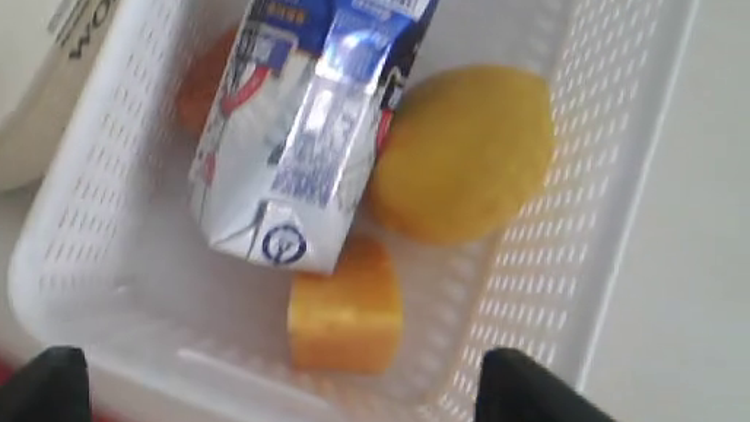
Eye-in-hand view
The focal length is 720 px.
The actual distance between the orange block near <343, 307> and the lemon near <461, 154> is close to six centimetres.
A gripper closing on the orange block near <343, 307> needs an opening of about three centimetres.
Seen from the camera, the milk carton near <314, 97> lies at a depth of twenty-one centimetres.
